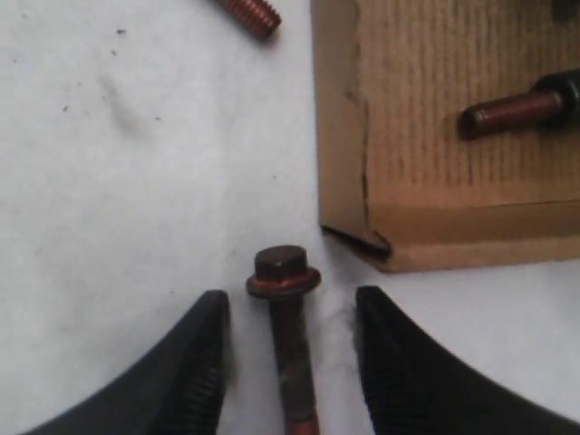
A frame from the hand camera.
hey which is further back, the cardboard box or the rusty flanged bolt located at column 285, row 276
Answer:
the cardboard box
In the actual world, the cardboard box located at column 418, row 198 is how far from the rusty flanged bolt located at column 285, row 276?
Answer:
2.3 in
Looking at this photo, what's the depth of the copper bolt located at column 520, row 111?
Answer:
5.5 in
